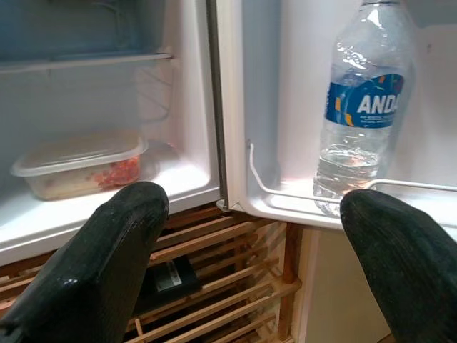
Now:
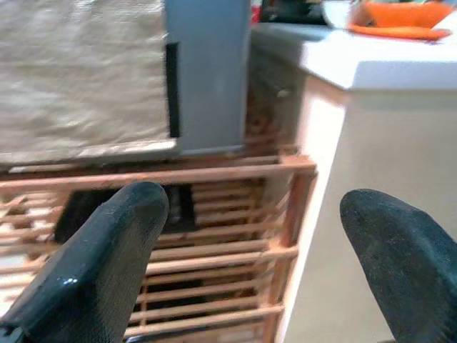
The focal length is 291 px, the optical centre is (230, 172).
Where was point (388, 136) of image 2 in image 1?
hidden
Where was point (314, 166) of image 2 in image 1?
hidden
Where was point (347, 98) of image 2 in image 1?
hidden
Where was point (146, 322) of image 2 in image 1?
out of view
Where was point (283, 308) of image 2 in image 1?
[294, 341]
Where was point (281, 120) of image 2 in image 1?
hidden
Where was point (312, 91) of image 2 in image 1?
hidden
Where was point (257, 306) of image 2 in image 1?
out of view
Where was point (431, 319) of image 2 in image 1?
on the gripper
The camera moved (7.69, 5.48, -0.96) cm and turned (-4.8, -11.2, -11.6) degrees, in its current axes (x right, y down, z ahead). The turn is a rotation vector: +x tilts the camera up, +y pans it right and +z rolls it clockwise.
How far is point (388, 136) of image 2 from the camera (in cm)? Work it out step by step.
Match in image 1: hidden, so can't triangulate
Estimated depth ~ 40.8 cm
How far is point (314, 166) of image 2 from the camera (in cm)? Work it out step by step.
Match in image 1: hidden, so can't triangulate
Estimated depth ~ 45.5 cm
